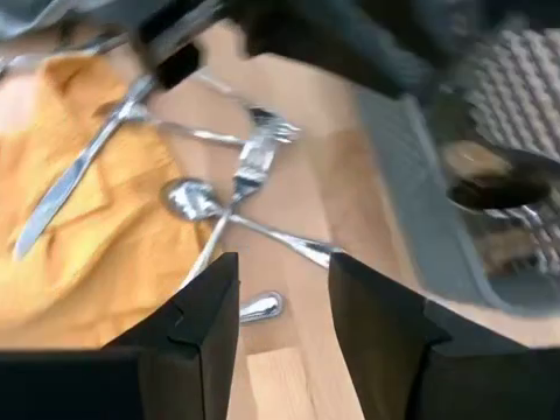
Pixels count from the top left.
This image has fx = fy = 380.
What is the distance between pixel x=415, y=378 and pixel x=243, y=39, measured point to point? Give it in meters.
0.157m
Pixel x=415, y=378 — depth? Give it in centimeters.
6.4cm
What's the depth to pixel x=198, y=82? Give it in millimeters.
367mm
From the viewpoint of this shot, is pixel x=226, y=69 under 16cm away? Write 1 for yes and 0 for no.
0
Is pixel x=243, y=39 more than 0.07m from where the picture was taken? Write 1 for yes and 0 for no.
1
